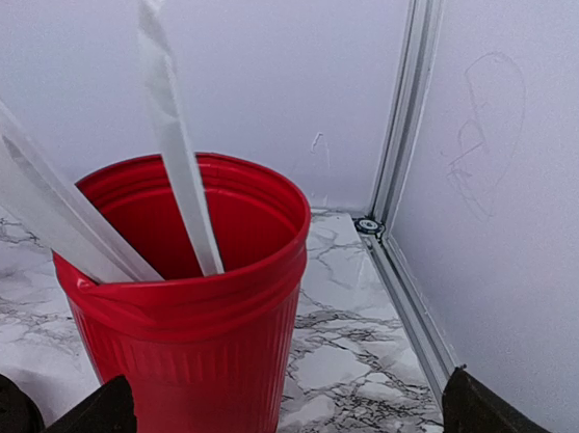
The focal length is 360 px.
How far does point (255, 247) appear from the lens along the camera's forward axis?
19.0cm

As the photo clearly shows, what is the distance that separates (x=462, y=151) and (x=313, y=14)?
24.3 cm

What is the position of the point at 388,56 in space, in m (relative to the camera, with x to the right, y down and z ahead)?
(0.130, -0.211, 0.429)

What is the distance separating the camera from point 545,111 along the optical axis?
22.5cm

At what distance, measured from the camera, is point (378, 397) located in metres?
0.231

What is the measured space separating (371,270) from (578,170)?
23.1 cm

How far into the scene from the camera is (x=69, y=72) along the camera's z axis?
1.276 feet

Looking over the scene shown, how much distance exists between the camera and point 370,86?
44.8cm

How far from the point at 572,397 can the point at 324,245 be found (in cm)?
29.6

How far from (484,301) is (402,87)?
11.33 inches

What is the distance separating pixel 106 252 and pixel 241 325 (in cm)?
4.7

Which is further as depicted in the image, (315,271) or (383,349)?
(315,271)

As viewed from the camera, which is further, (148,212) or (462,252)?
(462,252)

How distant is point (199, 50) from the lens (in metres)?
0.403

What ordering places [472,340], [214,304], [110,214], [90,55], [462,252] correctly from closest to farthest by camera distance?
[214,304], [110,214], [472,340], [462,252], [90,55]

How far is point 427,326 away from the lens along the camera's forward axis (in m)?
0.354

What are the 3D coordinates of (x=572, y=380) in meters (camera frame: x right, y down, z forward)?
(0.194, 0.111, 0.174)

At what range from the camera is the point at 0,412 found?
0.135 metres

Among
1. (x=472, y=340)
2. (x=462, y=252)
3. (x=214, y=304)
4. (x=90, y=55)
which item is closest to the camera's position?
(x=214, y=304)

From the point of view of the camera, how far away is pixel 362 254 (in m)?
0.398

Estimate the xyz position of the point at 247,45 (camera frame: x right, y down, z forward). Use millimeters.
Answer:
(-51, -212, 408)

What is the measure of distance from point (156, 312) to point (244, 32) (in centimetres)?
39.7

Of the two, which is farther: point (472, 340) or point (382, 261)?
point (382, 261)
